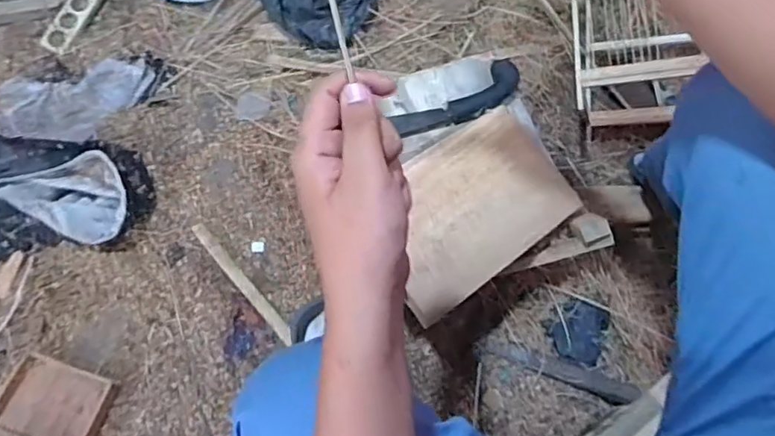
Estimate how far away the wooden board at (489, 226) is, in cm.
77.0
